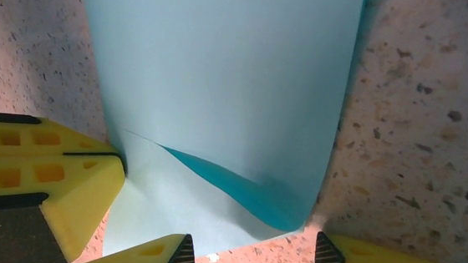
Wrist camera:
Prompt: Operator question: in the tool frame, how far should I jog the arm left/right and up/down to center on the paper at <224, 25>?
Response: Left: 0.9 cm, then up: 5.8 cm

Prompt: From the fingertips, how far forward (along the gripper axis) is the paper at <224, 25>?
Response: Roughly 2.4 cm

